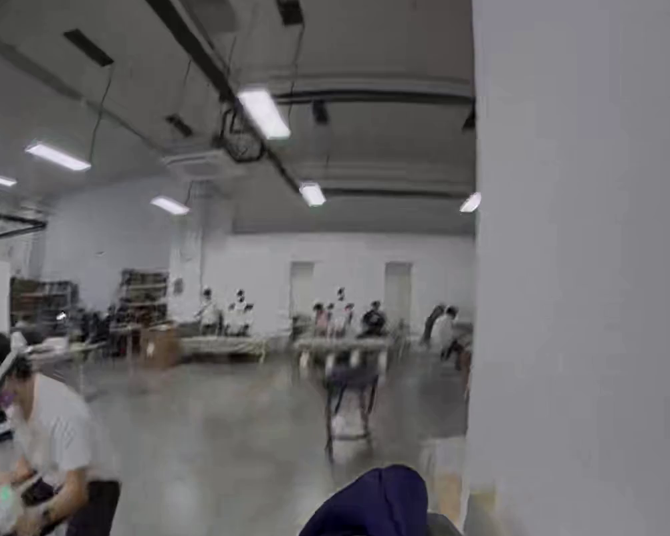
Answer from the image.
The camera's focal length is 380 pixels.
What's the depth to the spot at (200, 496)? (in meters) Reply in plain English.
Answer: 2.28 metres, roughly.
Work out how far the spot at (162, 77) is from the camera's viewpoint. (in meters) Reply in plain English.
Answer: Looks like 5.86 metres.
Can you measure the spot at (162, 77) to the spot at (364, 334)? (in meters) Reply in plain English.
Answer: approx 6.28 metres
Tell me the distance from the camera to the spot at (485, 193). (in meters) Reply in plain English.
Answer: About 1.17 metres.
